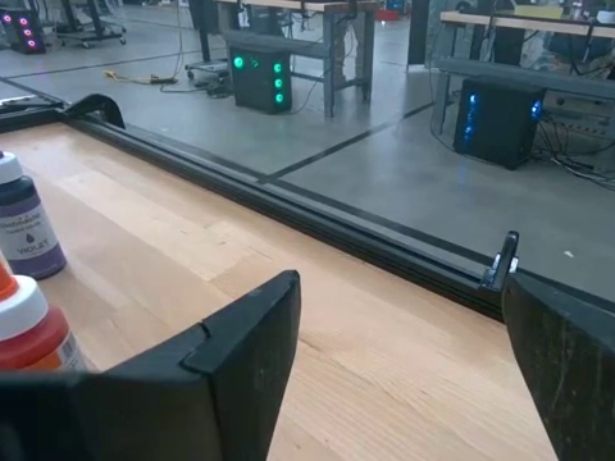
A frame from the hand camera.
how far forward along the gripper's pointing direction is the purple bottle at (24,234) relative to the finger tips
(Unit: m) -> about 0.185 m
For alignment with the small bottle at (16,327), what lateral step should the arm take? (Unit: m) -> left: 0.155 m
vertical offset, wrist-cam image, gripper line to the small bottle at (16,327)
(Unit: m) -> down: 0.043 m
Could you tell me how far to the left or right the purple bottle at (24,234) is from the fingers? (Unit: m) -> left: 0.262 m
Report the distance the small bottle at (16,327) lies ahead of the fingertips along the gripper's heading. (Unit: m) -> about 0.048 m
